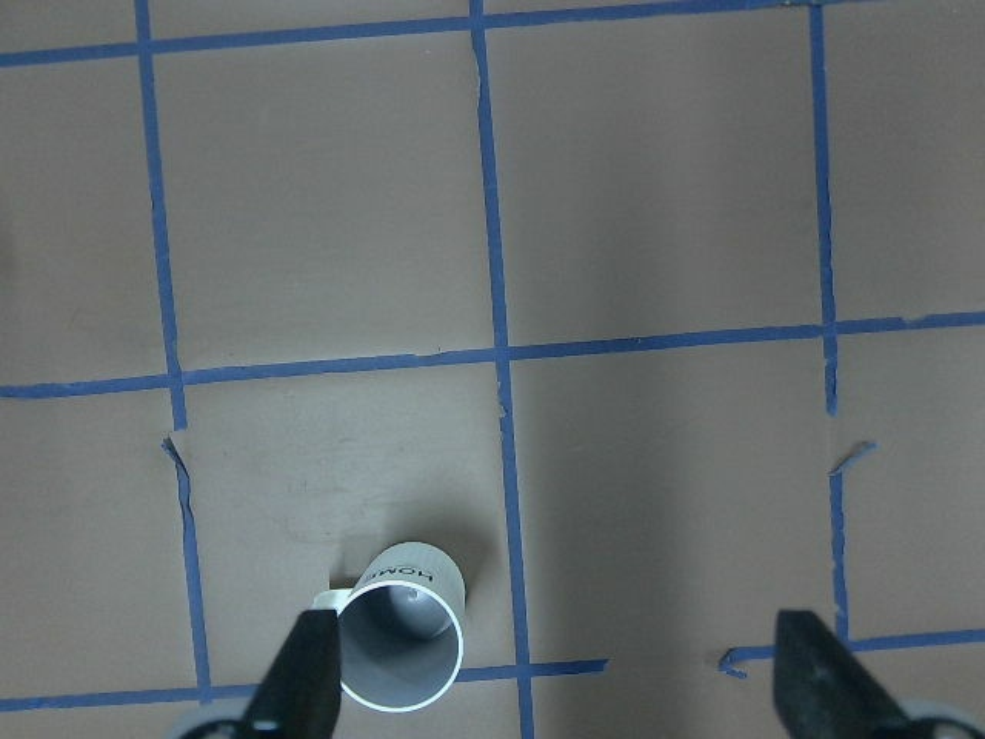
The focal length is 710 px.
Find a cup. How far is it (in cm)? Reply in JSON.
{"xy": [402, 645], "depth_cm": 51.7}
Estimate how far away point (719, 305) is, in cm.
51.8
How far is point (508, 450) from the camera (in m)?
0.524
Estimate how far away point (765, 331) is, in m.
0.519
